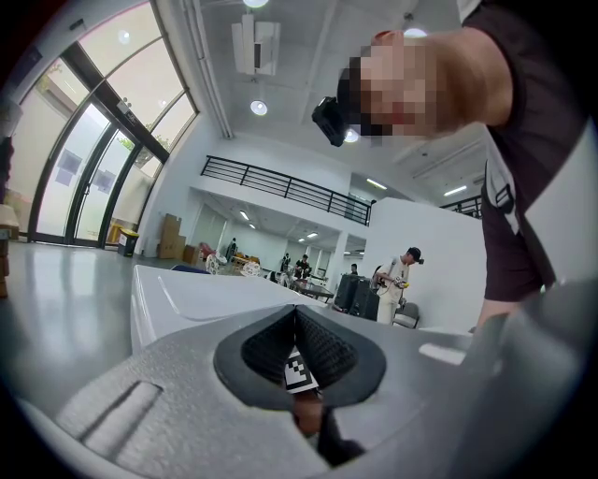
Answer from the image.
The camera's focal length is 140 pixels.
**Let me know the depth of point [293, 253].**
Approximately 5.988 metres.

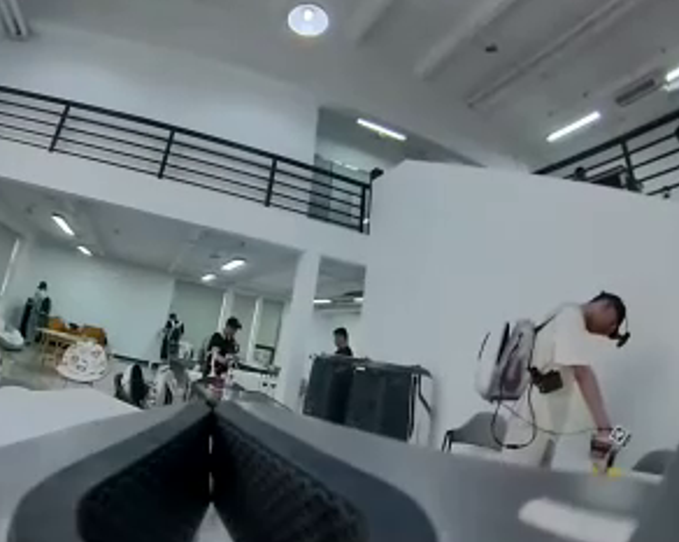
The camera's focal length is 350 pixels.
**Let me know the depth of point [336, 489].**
Approximately 0.068 metres.

